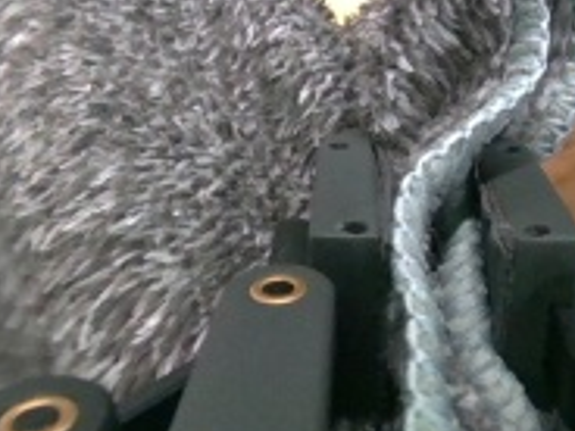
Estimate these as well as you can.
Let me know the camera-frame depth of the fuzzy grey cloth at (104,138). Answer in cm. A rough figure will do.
Roughly 13 cm.
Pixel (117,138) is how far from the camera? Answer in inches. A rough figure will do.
Roughly 5 in.
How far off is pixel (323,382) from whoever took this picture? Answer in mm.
Roughly 63 mm.
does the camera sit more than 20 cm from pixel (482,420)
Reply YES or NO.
NO.
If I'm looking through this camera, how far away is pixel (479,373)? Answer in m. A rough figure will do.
Roughly 0.09 m.
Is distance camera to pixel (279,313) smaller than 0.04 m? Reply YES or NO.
NO.
